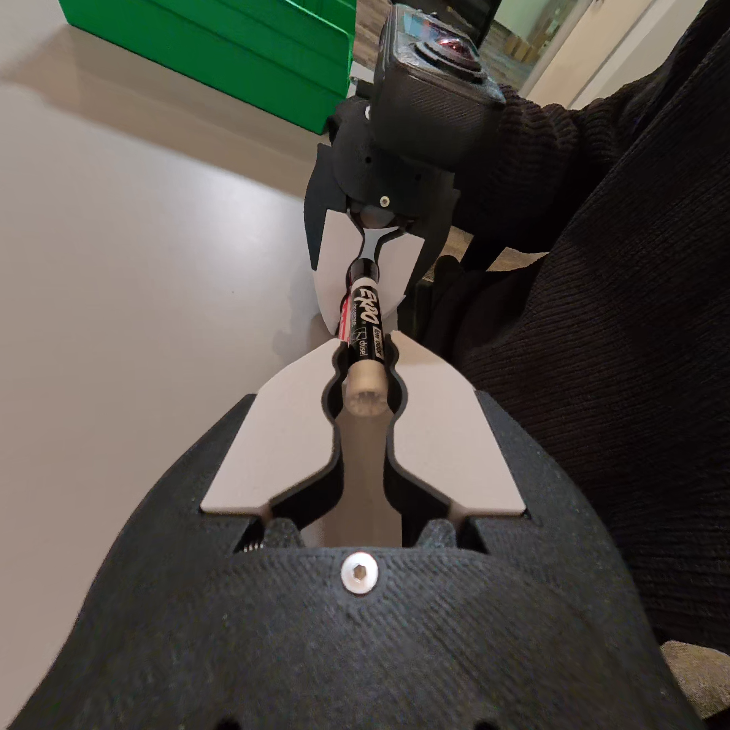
(1) depth from camera for pixel x=245, y=489
Report lengths in cm. Roughly is fine.
Solution: 7
(2) Depth to pixel x=428, y=284, please. Report lengths in cm. Roughly is fine.
Solution: 41
(3) what depth is pixel x=586, y=220 at
Report lengths in cm. Roughly is fine.
Solution: 25
(4) Tell me how far into the scene pixel x=301, y=135 sits, measured from the camera. Report lengths in cm. Roughly is fine.
Solution: 38
